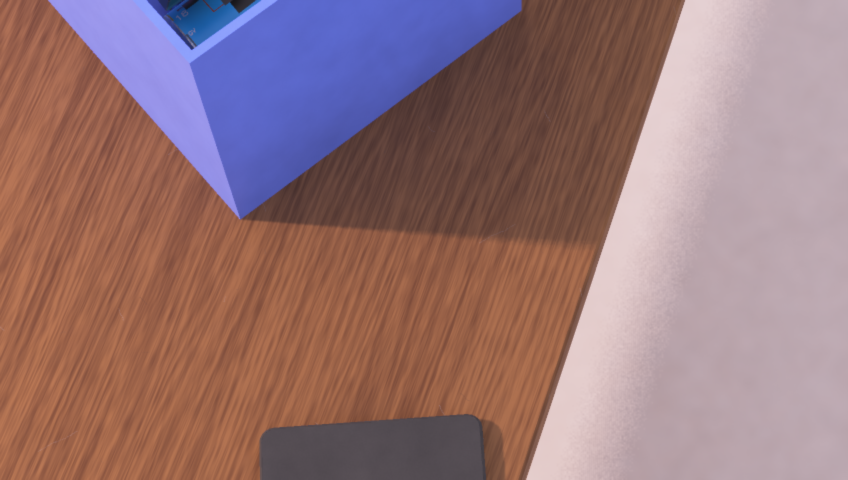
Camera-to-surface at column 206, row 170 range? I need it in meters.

1.39

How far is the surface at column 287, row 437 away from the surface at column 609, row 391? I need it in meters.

0.97

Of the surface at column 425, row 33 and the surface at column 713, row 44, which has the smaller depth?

surface at column 425, row 33

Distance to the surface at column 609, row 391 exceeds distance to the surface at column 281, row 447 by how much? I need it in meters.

0.92

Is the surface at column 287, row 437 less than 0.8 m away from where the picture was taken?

No.

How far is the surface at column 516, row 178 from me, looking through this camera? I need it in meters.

1.41

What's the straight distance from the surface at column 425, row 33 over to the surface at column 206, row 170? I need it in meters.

0.18

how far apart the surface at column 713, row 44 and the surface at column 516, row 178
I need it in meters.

1.08

